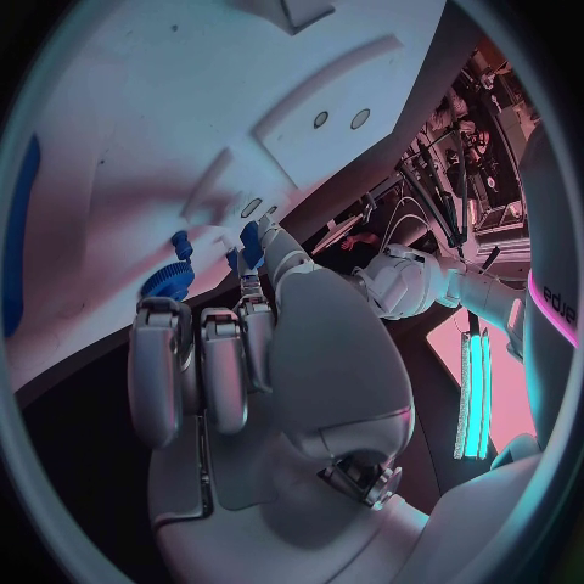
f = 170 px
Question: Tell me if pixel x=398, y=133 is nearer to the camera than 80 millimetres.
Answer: no

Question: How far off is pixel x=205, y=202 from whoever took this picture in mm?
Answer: about 96 millimetres

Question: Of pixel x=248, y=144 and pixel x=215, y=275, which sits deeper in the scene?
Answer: pixel x=215, y=275

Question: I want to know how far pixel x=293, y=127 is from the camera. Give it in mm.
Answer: about 84 millimetres

